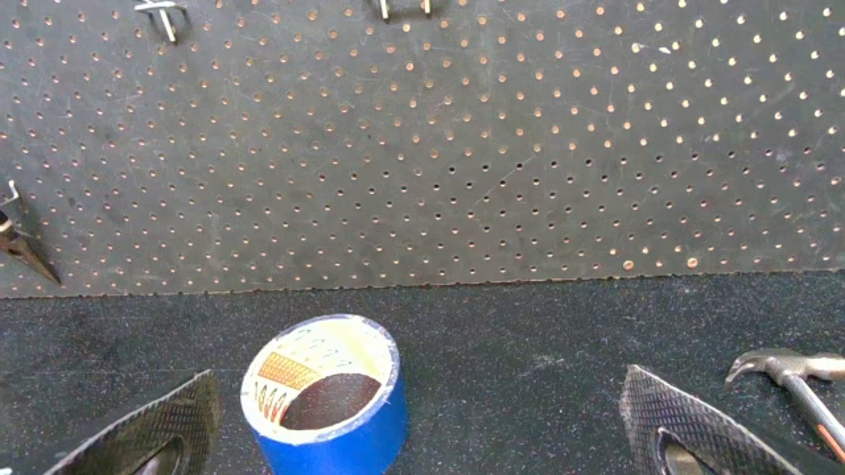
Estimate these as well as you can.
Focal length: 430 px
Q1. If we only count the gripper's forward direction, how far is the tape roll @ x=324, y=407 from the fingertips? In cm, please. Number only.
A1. 12.2

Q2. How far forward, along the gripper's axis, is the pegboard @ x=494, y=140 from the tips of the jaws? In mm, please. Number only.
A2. 248

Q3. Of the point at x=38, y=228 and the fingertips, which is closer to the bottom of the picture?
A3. the fingertips

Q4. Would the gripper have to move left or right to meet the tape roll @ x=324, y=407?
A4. left

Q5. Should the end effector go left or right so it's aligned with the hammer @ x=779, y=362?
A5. right

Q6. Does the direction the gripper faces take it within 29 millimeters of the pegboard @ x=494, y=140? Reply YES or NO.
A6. NO

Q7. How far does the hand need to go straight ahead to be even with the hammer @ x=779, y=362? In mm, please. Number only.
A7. 130

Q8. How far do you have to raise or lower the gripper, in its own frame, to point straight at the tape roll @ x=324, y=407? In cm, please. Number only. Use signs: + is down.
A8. 15.4

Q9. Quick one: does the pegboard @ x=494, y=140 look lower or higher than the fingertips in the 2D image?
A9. higher

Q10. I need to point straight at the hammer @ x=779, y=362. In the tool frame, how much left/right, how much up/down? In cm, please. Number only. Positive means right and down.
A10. [22.1, 11.9]

